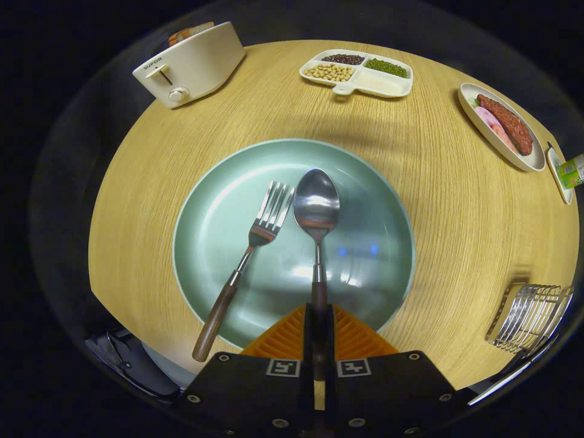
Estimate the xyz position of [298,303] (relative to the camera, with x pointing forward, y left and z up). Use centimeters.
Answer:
(16.7, -0.4, -8.8)

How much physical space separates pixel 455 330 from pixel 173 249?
31.9 centimetres

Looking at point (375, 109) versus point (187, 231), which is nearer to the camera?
point (187, 231)

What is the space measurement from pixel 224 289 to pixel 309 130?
0.210 metres

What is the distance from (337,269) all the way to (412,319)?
0.348 feet

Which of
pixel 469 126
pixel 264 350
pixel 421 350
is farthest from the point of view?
pixel 469 126

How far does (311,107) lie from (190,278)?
10.40 inches

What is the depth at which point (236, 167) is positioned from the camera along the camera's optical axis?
0.183m

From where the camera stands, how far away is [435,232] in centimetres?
16.3

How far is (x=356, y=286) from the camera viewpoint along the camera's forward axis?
158 millimetres

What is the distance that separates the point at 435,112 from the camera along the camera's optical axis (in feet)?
0.608

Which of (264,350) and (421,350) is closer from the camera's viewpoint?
(264,350)

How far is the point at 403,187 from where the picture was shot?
178mm

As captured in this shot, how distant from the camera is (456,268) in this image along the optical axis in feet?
0.490

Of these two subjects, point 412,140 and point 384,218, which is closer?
point 384,218

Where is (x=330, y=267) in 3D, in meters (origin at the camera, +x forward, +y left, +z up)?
(0.167, -0.033, -0.049)

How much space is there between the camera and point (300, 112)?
0.220 metres

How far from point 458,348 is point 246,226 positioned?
0.303m

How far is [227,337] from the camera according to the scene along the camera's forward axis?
0.463 feet

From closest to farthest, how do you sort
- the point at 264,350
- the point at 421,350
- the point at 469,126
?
the point at 264,350, the point at 421,350, the point at 469,126

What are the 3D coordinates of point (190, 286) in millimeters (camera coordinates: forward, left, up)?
(166, 101, -72)

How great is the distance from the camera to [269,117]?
0.745ft

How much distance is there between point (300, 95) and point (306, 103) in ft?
0.074
